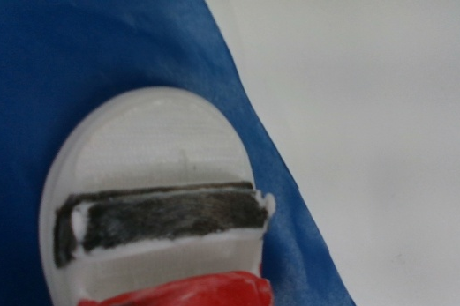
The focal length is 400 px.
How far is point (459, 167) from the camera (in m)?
0.16
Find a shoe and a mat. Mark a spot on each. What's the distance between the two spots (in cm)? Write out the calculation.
Shoe: pixel (152, 151), depth ≈ 10.5 cm
Mat: pixel (28, 79), depth ≈ 10.4 cm
Offset across the image ≈ 3.7 cm
Depth offset = 10.5 - 10.4 = 0.1 cm
Total distance = sqrt(offset across the image^2 + depth offset^2) = sqrt(3.7^2 + 0.1^2) = 3.7 cm
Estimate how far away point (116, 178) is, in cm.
10.0
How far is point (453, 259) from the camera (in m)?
0.17
